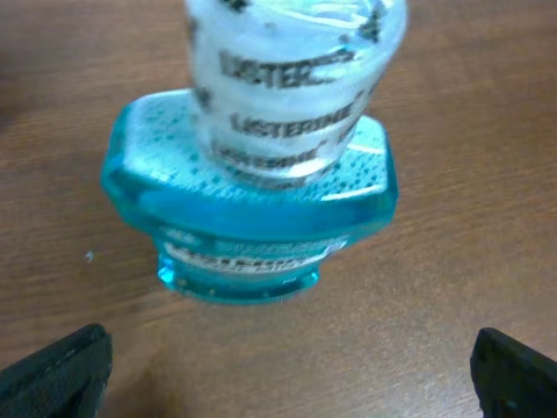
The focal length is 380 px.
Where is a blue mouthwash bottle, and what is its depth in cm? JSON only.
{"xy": [248, 175], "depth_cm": 7.7}
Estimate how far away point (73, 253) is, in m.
0.20
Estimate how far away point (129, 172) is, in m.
0.08
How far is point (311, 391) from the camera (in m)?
0.19
